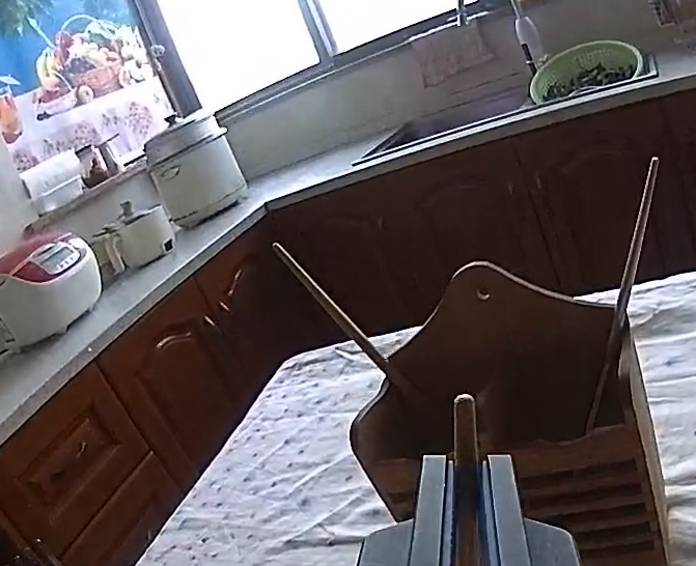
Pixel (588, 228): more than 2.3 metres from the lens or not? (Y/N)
N.
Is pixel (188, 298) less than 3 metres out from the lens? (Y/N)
Y.
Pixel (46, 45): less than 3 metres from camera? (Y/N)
Y.
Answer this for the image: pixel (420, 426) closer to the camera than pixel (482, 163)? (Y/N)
Y.
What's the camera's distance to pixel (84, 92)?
2.09 metres.
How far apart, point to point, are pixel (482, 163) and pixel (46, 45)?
1.58 metres.
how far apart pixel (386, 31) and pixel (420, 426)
2.03 metres.
